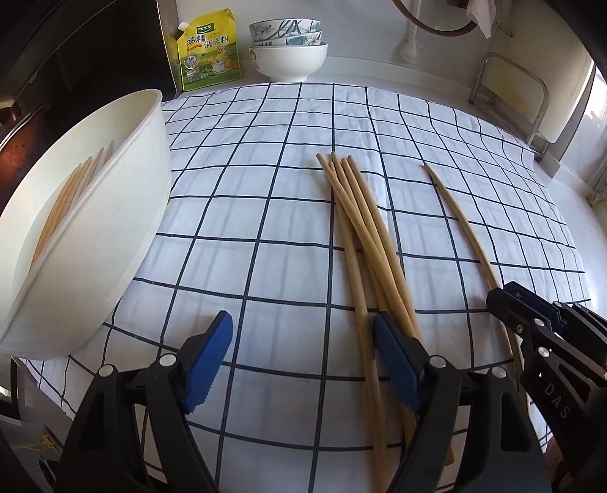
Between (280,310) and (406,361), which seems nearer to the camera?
(406,361)

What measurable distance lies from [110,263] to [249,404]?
10.7cm

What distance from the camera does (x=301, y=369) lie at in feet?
0.353

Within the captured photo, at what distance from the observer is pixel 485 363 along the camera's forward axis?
0.101 m

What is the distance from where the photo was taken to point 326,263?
0.460 feet

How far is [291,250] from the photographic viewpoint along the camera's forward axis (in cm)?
14.5

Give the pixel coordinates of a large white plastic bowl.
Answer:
[99, 212]

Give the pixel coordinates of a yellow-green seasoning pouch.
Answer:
(207,53)

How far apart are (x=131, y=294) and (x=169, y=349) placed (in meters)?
0.052

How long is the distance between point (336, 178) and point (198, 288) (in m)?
0.127

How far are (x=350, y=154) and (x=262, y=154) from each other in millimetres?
82

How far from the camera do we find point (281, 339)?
0.116m

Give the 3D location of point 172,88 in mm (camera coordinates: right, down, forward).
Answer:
(-259, -330, 318)

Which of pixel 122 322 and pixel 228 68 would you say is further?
pixel 228 68

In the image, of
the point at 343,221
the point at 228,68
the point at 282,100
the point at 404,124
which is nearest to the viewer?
the point at 343,221

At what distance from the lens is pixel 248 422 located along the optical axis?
92 millimetres

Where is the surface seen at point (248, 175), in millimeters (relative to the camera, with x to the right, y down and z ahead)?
(-46, -67, 184)

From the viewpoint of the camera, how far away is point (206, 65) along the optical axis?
0.318 m

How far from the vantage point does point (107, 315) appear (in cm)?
10.8
